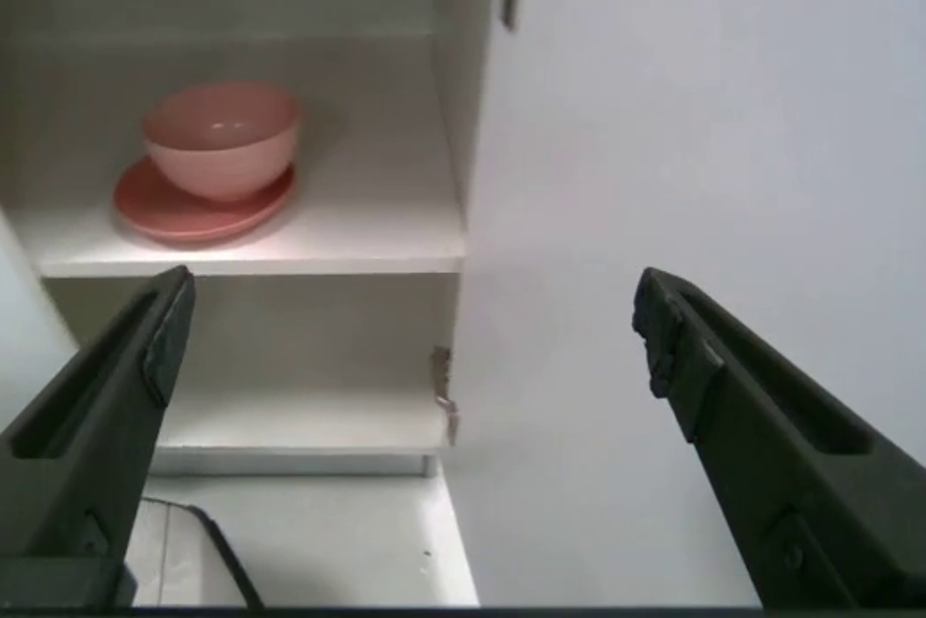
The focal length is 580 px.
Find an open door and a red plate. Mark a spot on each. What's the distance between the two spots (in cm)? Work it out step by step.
Open door: at (700, 247), depth ≈ 19.2 cm
Red plate: at (169, 211), depth ≈ 50.9 cm
Offset in the image plane ≈ 29.8 cm
Depth offset = 50.9 − 19.2 = 31.7 cm
Total distance = √(offset in the image plane² + depth offset²) = √(29.8² + 31.7²) = 43.5 cm
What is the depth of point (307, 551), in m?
0.715
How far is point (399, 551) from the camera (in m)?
0.713
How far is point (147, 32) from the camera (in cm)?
80.1
